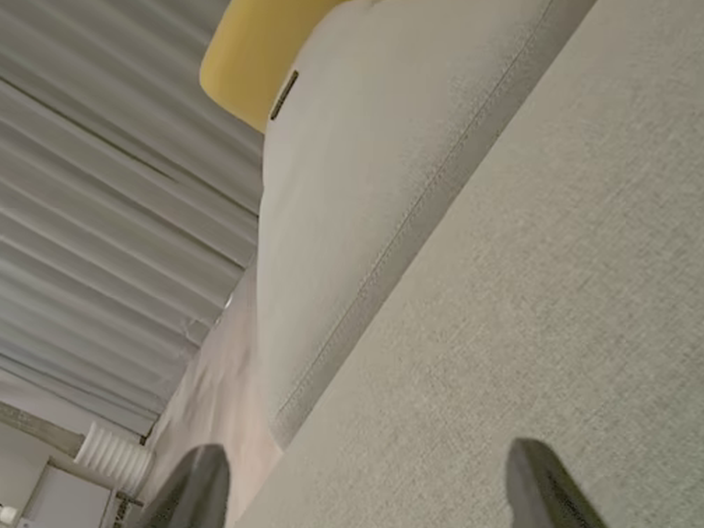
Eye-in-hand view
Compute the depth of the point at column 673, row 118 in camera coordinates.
Around 26.1 centimeters.
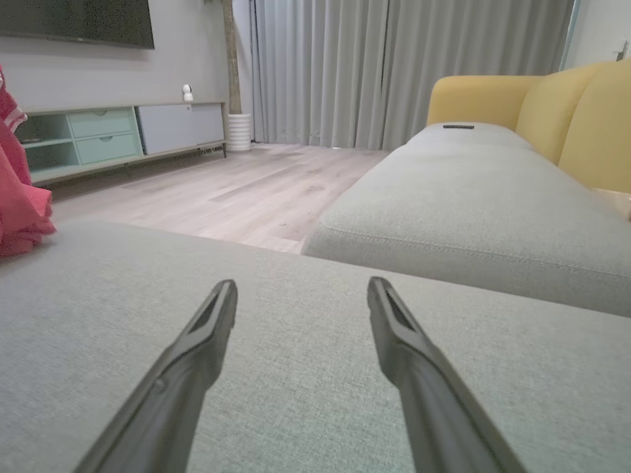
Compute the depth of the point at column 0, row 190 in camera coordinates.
Around 30.9 centimeters.
